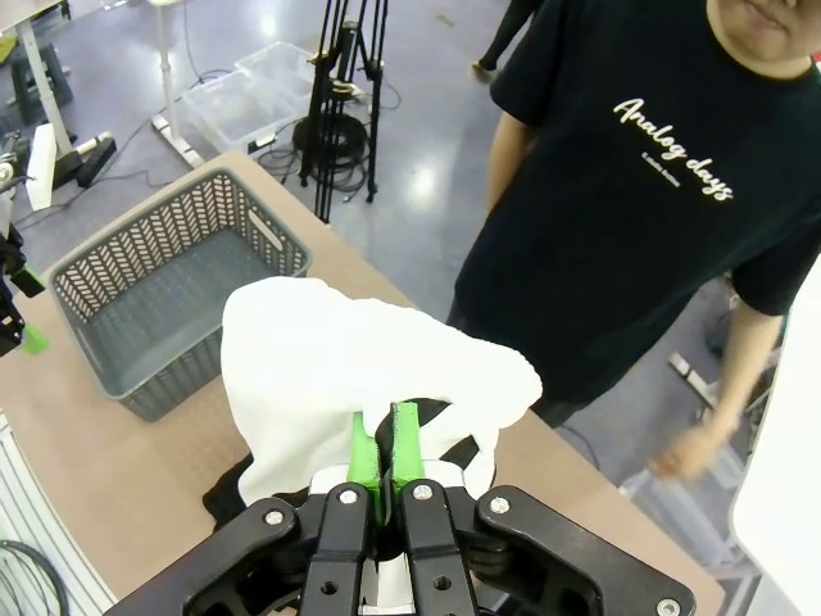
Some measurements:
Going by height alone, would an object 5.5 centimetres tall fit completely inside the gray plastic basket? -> yes
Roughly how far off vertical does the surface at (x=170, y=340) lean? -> 90 deg
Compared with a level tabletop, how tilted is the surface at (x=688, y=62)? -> 82 deg
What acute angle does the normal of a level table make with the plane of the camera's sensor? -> 58 deg
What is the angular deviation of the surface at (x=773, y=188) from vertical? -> 3 deg
